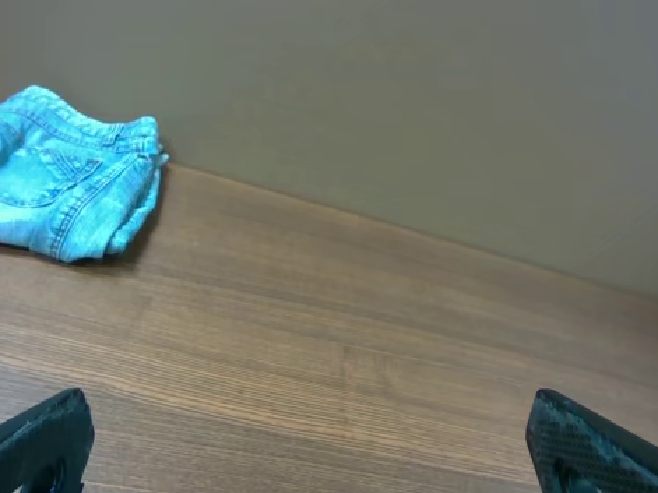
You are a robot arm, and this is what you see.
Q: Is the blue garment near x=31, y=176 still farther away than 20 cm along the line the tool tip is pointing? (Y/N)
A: Y
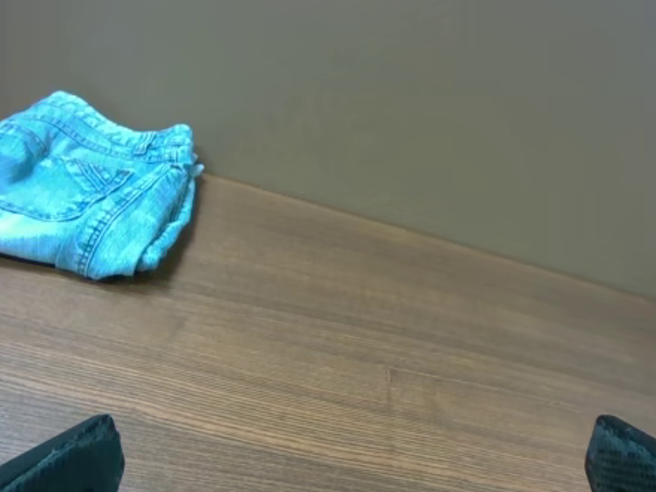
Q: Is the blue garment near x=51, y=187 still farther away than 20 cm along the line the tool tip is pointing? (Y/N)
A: Y
